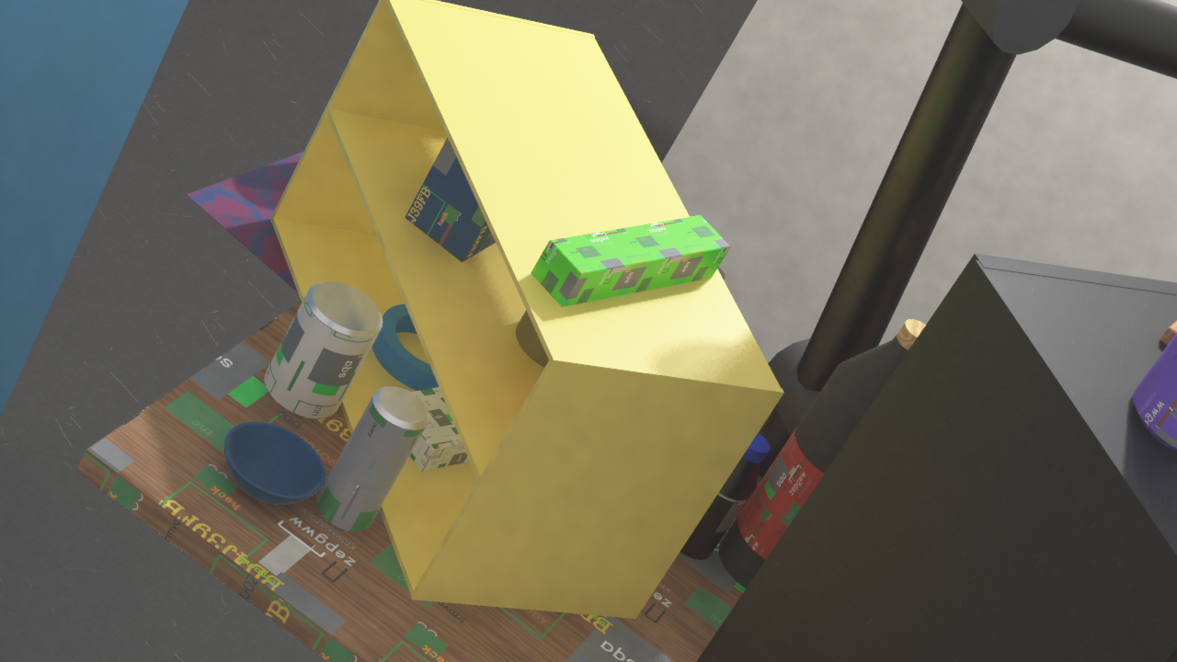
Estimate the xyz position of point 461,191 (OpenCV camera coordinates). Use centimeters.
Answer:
(-11.7, -12.8, 253.0)

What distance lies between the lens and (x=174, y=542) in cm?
234.7

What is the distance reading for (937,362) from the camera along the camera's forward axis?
2.242 metres

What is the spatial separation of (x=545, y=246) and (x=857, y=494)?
333 millimetres

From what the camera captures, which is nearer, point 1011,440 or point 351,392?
point 1011,440

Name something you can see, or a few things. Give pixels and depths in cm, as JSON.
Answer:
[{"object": "can", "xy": [323, 349], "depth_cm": 246.7}]

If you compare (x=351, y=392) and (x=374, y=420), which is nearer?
(x=374, y=420)

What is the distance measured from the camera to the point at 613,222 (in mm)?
2450

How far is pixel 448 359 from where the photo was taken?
2.427m

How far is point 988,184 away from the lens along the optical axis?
12.282 ft

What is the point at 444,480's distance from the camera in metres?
2.531

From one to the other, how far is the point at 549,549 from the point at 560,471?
9.8 centimetres

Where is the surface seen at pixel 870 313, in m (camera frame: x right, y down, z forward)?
(0.263, -0.016, 2.582)

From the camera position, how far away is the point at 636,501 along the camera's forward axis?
2398 mm

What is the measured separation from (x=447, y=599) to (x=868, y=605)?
374 millimetres

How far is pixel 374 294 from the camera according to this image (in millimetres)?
2707

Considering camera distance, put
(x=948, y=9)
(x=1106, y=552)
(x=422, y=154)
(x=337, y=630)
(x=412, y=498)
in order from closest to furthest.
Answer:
(x=1106, y=552)
(x=337, y=630)
(x=412, y=498)
(x=422, y=154)
(x=948, y=9)

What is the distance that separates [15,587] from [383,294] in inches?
26.74
